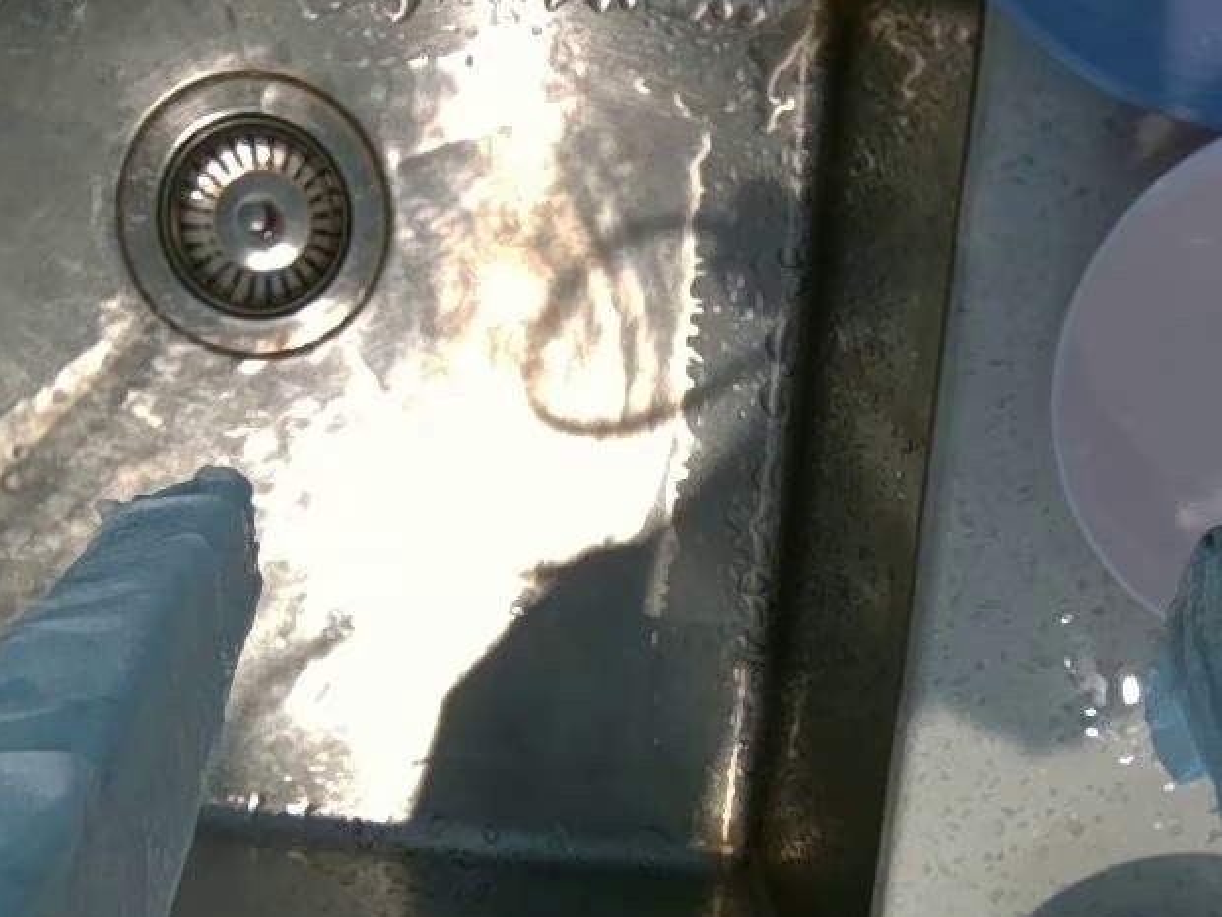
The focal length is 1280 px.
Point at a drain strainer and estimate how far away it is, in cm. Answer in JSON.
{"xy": [253, 210], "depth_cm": 54.6}
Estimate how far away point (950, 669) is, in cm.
33.9
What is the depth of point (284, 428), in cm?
55.7
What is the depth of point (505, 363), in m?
0.546
